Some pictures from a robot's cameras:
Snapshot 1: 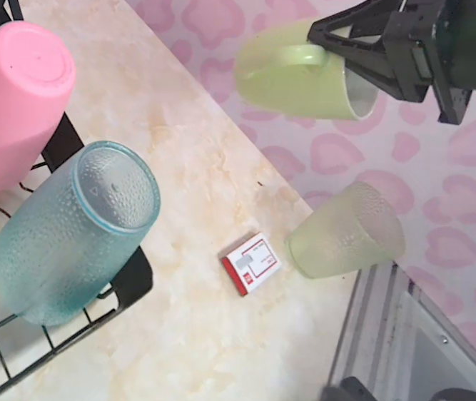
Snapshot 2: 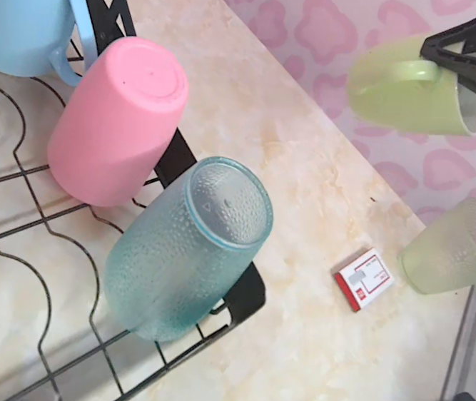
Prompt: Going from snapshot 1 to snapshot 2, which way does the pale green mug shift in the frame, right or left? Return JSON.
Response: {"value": "right"}

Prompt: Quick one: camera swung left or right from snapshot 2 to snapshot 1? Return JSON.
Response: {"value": "right"}

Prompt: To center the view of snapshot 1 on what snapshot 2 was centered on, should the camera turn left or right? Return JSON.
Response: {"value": "left"}

